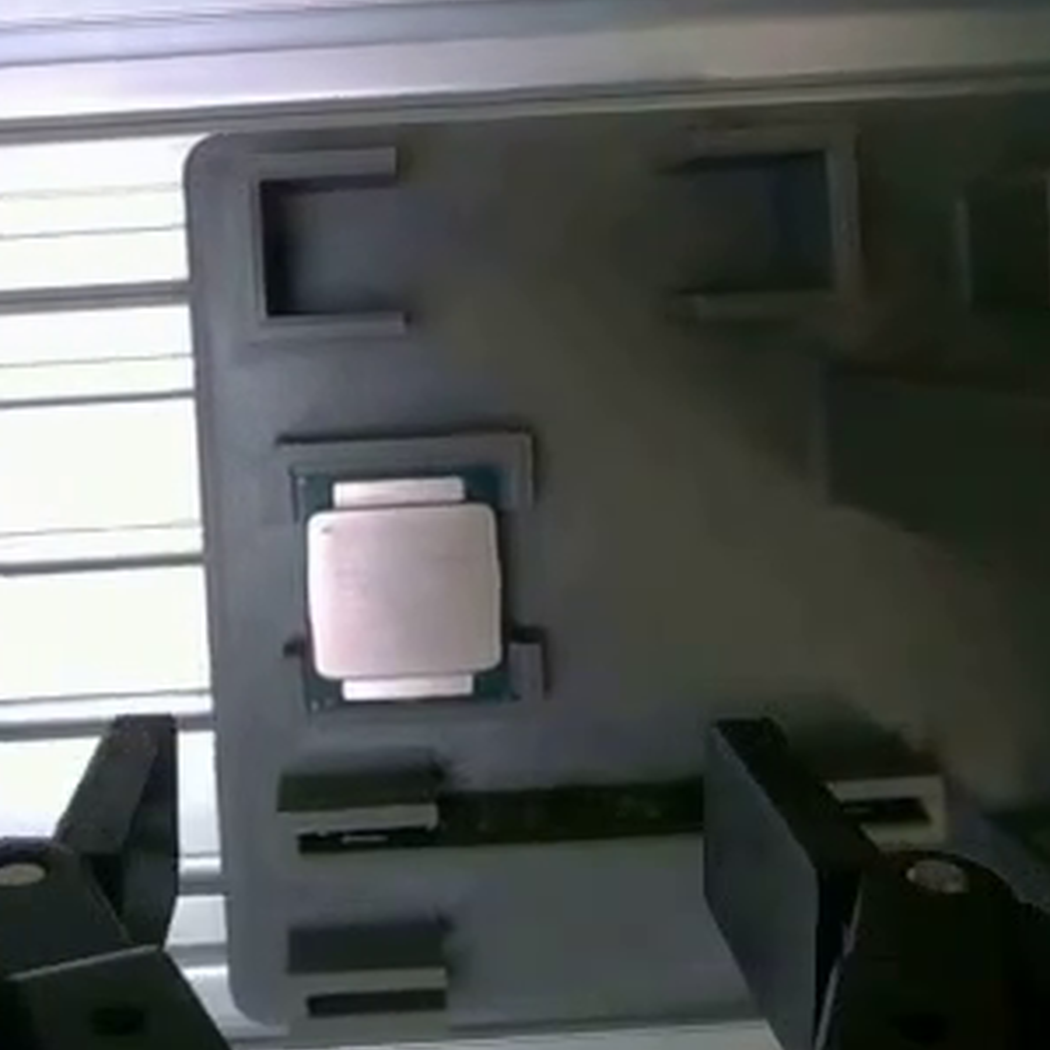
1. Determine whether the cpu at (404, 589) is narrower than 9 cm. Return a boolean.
true
